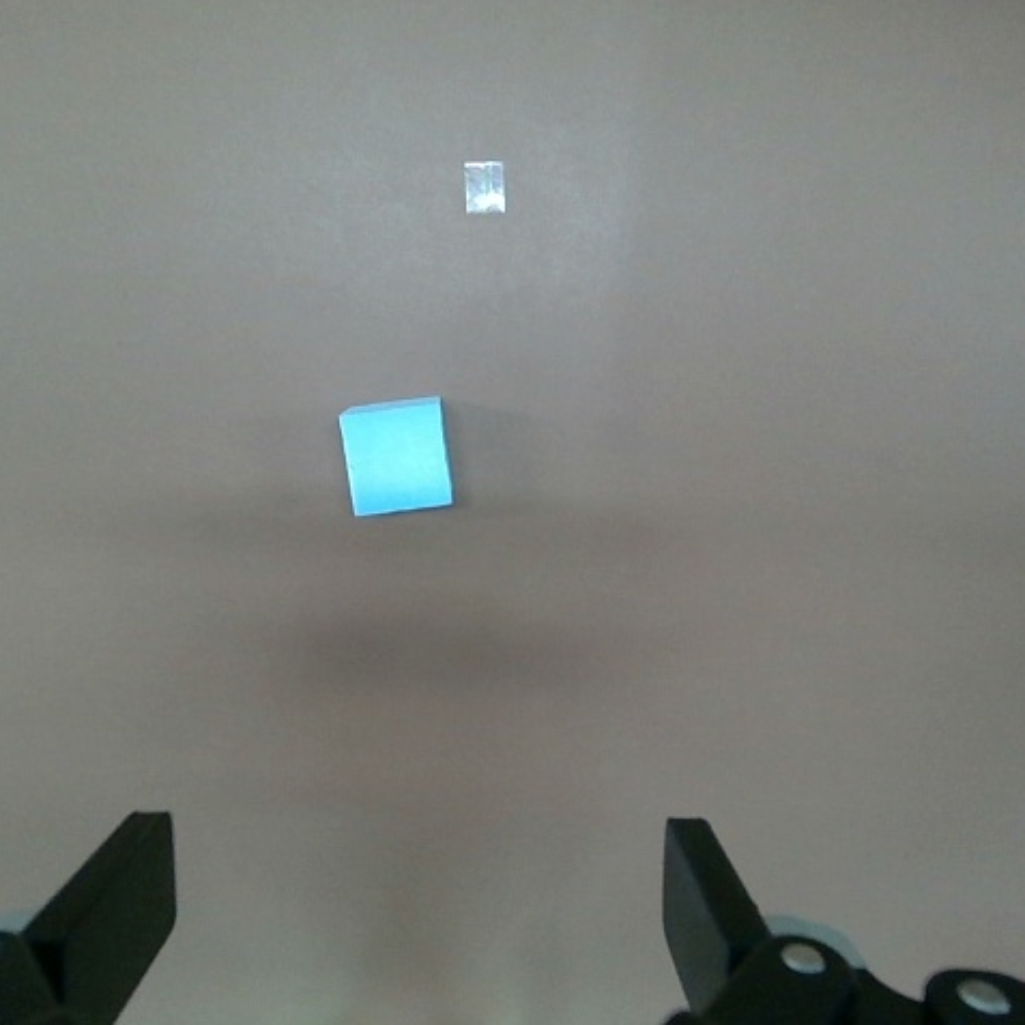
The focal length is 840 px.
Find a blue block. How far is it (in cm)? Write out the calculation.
Position in the image: (394, 439)
Edges: (389, 402), (403, 510)
Span in pixels = √((403 - 389)² + (510 - 402)²) = 109 px
Actual span ≈ 6.7 cm
Distance = focal length × actual span / span in pixels = 840 × 6.7 / 109 = 51.6 cm
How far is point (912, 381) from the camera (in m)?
0.544
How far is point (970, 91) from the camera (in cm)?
50.5
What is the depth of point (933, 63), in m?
0.500
